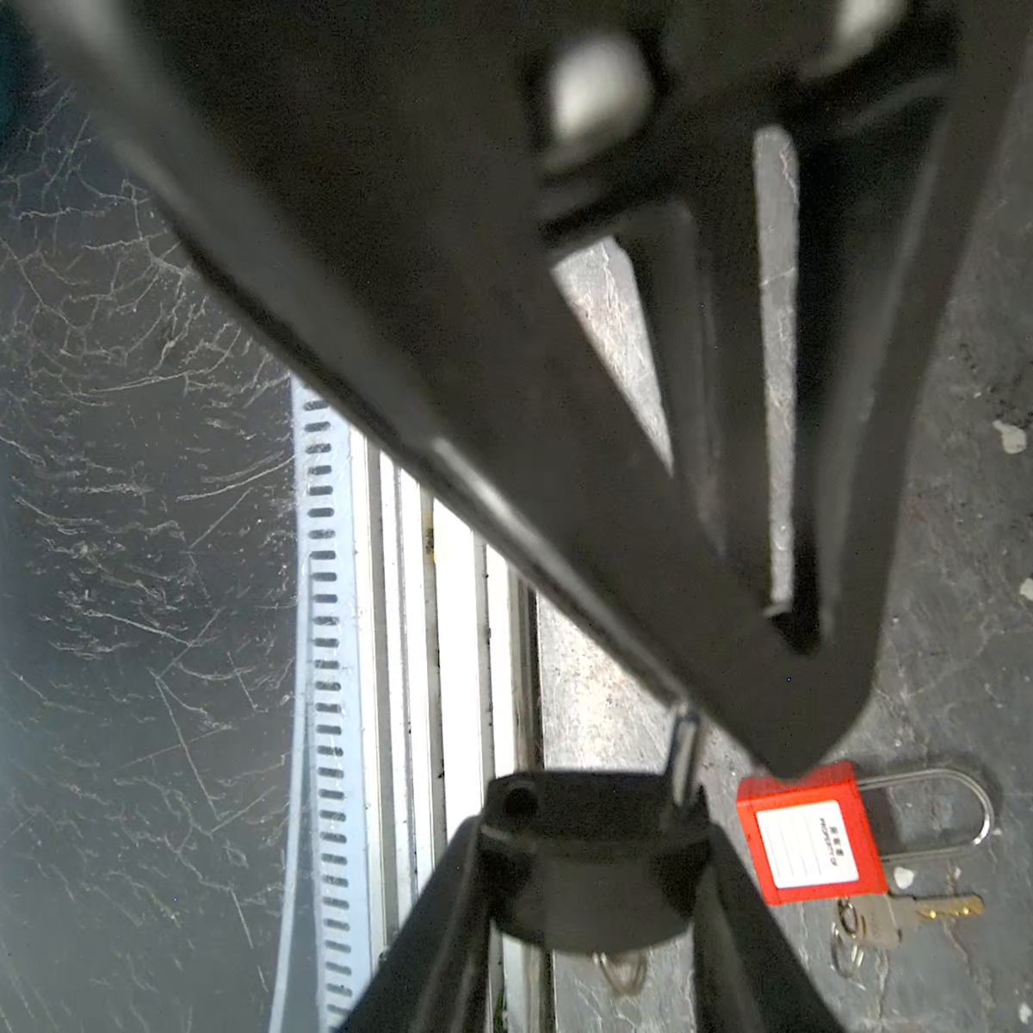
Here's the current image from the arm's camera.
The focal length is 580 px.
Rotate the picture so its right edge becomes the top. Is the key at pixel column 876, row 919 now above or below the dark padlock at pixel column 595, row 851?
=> Above.
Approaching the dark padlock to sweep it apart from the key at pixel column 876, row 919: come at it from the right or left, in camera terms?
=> Right.
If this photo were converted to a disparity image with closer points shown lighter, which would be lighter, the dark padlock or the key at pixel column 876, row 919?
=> The dark padlock.
